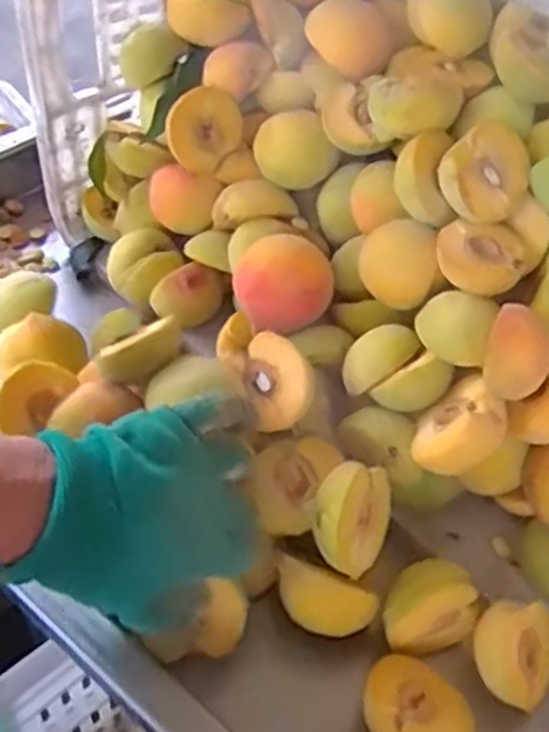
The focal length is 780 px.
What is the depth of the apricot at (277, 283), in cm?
52.0
